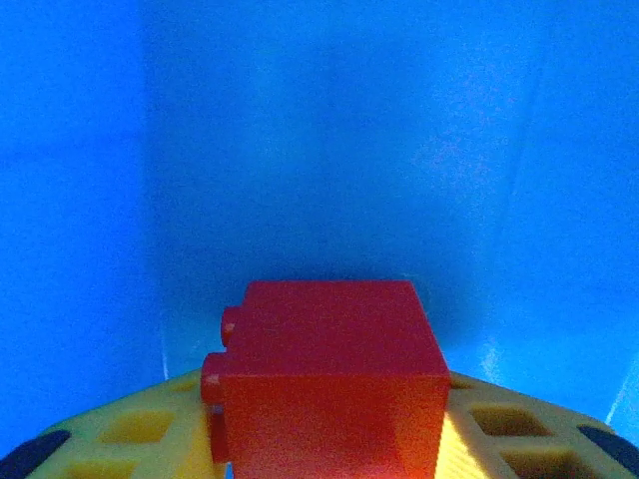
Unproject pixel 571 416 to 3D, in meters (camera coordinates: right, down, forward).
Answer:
(0.043, 0.030, 0.066)

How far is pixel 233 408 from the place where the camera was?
0.07 meters

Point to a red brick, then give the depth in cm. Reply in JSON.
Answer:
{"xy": [329, 374], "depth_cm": 6.4}

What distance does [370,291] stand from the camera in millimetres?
90

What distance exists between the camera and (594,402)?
0.11 meters

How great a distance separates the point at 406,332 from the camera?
7.5 cm

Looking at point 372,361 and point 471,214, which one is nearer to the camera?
point 372,361

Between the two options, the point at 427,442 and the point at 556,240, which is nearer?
the point at 427,442

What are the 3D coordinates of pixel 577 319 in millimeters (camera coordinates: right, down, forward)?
(67, 20, 99)

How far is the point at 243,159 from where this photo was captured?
89 mm

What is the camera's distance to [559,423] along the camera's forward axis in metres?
0.06

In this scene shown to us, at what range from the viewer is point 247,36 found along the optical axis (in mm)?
80

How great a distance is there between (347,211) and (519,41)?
0.162 feet

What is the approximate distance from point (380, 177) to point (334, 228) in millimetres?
16

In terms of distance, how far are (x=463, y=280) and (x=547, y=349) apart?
0.102ft

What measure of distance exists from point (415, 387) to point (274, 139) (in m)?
0.06

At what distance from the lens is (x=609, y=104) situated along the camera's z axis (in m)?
0.08
